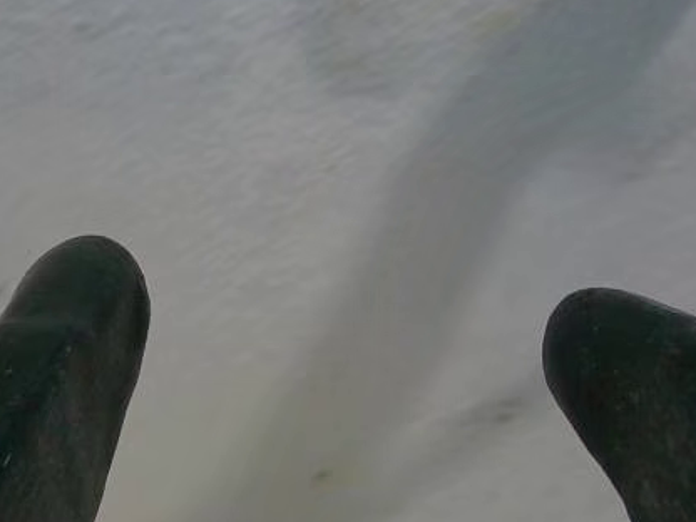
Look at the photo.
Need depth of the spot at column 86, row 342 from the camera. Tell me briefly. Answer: The range from the camera to the spot at column 86, row 342 is 7.4 centimeters.
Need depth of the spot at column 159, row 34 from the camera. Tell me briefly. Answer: The range from the camera to the spot at column 159, row 34 is 16.8 centimeters.
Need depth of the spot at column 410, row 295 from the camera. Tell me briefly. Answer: The range from the camera to the spot at column 410, row 295 is 23.2 centimeters.
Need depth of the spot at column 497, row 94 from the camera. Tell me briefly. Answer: The range from the camera to the spot at column 497, row 94 is 19.6 centimeters.
